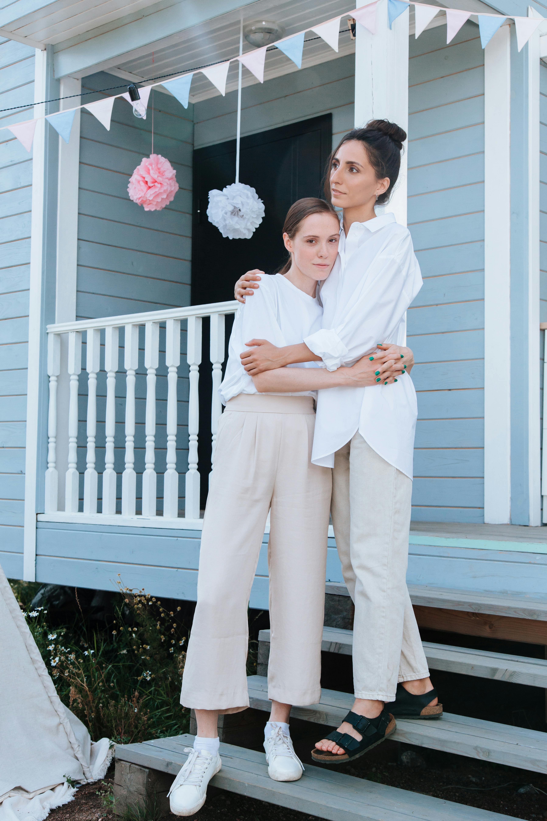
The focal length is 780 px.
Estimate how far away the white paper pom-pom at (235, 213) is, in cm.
353.1
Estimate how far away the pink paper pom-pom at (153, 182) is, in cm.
395.3
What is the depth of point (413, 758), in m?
3.016
